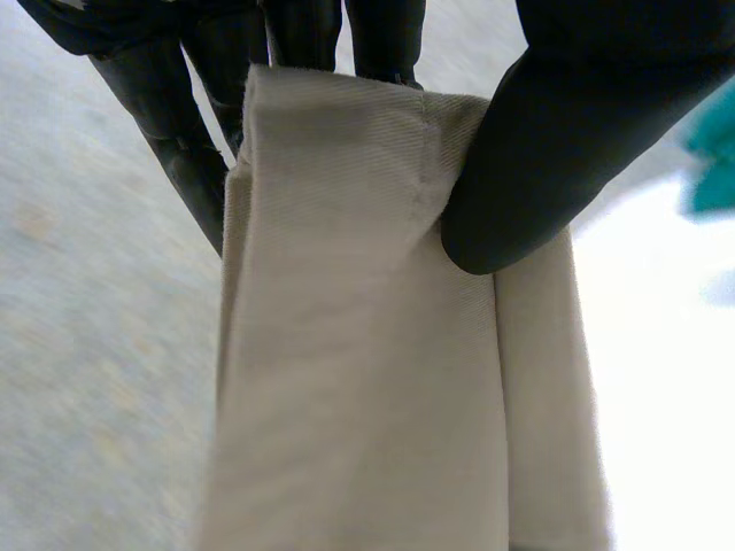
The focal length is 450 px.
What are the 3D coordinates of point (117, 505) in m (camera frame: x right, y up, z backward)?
(-0.278, -0.251, -0.495)

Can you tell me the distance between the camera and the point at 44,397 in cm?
47.9

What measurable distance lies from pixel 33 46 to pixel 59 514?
515 millimetres

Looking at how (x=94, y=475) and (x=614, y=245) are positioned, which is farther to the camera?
(x=614, y=245)

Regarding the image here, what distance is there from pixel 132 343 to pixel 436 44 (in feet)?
2.086

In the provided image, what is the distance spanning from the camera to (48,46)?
0.509 metres

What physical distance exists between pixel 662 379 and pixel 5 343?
0.765 m

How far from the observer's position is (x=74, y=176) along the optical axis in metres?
0.509

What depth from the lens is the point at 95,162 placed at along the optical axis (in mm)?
518

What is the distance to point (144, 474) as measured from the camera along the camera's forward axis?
0.509 metres

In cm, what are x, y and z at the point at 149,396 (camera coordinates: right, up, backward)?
(-25.3, -13.6, -51.9)

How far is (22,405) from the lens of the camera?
1.545 ft

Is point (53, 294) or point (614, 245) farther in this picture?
point (614, 245)

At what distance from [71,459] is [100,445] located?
29 millimetres

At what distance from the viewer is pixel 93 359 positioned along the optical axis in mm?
501

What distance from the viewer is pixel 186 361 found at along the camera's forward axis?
21.21 inches

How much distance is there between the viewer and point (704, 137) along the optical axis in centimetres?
55.5

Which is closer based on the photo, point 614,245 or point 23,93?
point 23,93

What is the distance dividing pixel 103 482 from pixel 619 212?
872 mm

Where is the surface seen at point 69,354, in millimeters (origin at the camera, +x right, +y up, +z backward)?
(-329, -82, -492)

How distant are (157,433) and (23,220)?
278 mm
